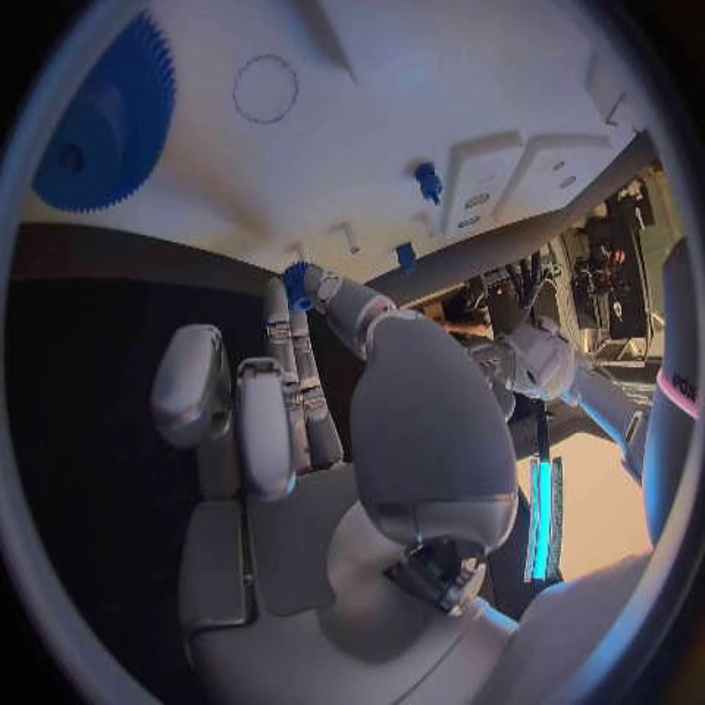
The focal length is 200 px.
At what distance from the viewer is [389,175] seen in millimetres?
105

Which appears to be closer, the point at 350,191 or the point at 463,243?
the point at 350,191

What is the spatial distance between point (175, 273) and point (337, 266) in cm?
15.9

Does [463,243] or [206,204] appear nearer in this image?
[206,204]

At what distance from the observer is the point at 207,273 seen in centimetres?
14.2

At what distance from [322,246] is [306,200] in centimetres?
5.6

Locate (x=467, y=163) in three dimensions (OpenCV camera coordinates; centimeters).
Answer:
(7.9, -9.8, 9.1)

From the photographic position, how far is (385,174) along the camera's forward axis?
0.339 feet

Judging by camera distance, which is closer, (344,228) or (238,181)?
(238,181)

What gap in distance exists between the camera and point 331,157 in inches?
3.27

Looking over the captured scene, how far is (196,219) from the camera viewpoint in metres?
0.081

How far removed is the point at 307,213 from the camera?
0.388 feet

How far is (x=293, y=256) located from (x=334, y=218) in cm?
4.9

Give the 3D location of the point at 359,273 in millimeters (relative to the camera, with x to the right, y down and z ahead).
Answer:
(17, -83, 252)

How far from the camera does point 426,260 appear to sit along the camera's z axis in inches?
11.28

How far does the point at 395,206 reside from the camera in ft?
0.451

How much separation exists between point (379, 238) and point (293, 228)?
91 mm

